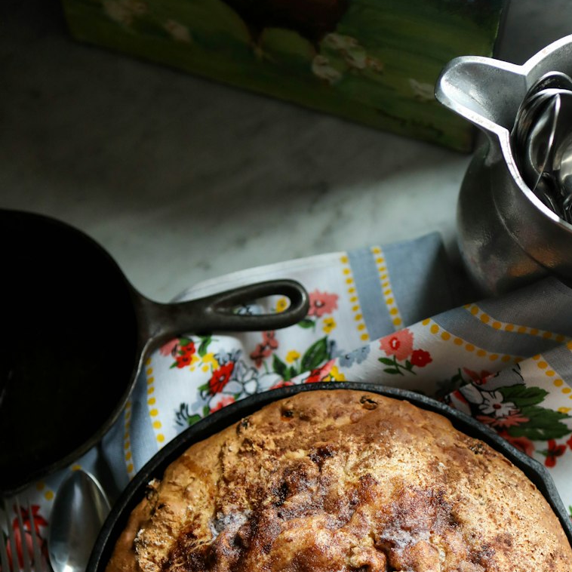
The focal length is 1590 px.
How far apart, point to point, are the spot at x=501, y=287 and the skillet handle located at x=224, y=311 (cm)?

15.2

Work out how far the silver spoon on cloth located at x=72, y=567 is from the spot at x=82, y=337. In cm, please.

13.2

Straight-line distance, the spot at x=345, y=312 to the spot at x=170, y=204 (cm)?

13.2

Depth estimate for the skillet handle located at x=224, y=311, please. In cm, please.

86.1

At what distance from the camera does the spot at x=345, y=312 appear (cm)?

89.3

